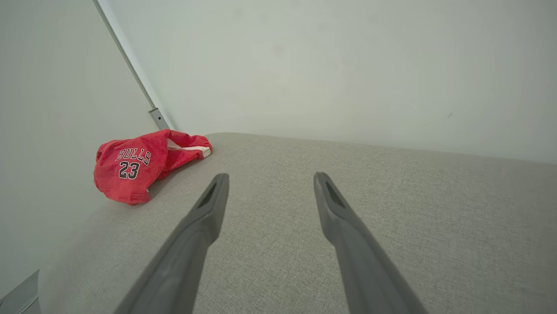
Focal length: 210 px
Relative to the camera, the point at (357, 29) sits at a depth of 40 cm.
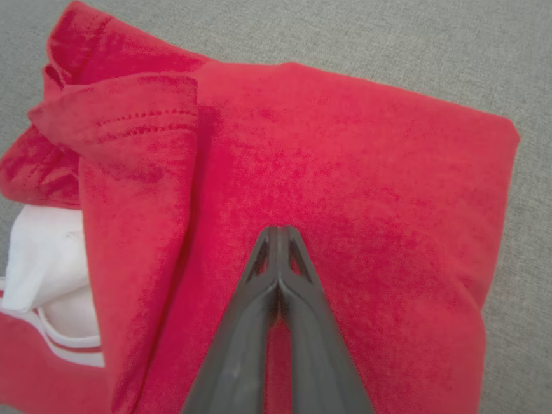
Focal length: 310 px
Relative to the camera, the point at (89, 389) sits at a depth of 12 cm.
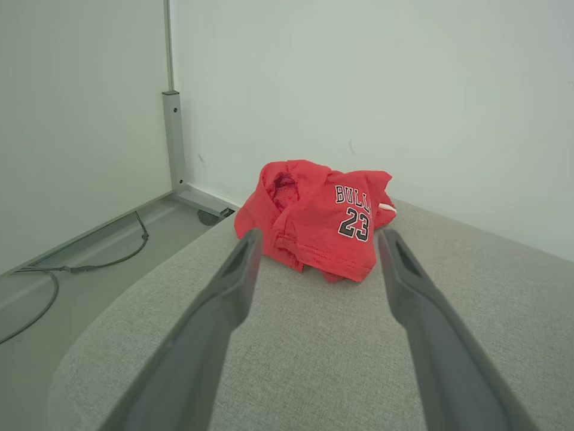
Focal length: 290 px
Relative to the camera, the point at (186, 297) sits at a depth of 31 cm.
